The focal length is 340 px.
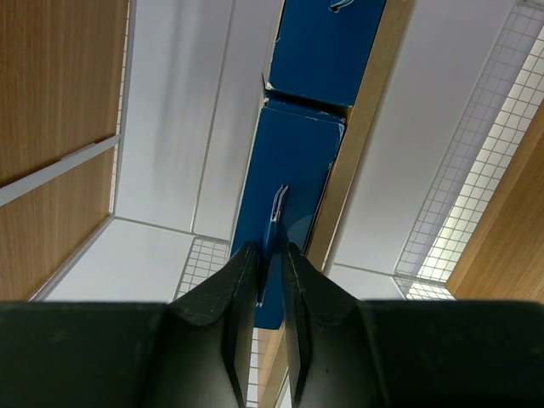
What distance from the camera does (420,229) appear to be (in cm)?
37.2

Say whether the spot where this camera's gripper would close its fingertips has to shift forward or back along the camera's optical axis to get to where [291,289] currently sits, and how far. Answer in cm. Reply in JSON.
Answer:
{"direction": "back", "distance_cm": 5.8}

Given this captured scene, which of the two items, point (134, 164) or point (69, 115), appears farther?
point (134, 164)

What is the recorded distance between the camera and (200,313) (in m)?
0.072

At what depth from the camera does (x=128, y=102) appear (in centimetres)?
30.9

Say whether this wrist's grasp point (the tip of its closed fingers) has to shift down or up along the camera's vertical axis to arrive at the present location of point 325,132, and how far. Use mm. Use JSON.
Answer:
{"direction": "up", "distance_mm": 46}

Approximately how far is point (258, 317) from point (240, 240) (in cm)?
4.4

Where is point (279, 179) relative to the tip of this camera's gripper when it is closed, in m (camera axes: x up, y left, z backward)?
(0.028, -0.006, 0.014)

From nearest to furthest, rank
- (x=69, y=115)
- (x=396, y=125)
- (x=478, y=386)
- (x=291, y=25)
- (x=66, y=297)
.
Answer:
(x=478, y=386) < (x=291, y=25) < (x=69, y=115) < (x=66, y=297) < (x=396, y=125)

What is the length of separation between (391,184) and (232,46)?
208 mm

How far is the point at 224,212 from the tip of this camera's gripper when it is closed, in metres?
0.210

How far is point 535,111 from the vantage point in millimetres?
325

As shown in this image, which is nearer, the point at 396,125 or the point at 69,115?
the point at 69,115

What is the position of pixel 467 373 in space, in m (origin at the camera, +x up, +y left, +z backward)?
(-0.015, -0.017, -0.029)

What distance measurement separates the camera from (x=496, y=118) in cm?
33.0

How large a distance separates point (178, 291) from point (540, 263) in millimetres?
309

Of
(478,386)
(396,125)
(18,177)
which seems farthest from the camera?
(396,125)

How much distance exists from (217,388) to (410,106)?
1.070ft

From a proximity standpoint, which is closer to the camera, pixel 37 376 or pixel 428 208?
pixel 37 376

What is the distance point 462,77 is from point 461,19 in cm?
5.1

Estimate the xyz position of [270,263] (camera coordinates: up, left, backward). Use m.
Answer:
(-0.027, 0.000, -0.149)

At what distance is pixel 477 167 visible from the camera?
0.348 metres

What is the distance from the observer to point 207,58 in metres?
0.298

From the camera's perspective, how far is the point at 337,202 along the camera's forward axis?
141 millimetres

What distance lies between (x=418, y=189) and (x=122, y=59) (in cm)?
31.4

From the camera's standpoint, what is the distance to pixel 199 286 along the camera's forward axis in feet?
0.305

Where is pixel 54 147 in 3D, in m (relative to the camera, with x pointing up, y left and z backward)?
(0.035, 0.138, -0.212)
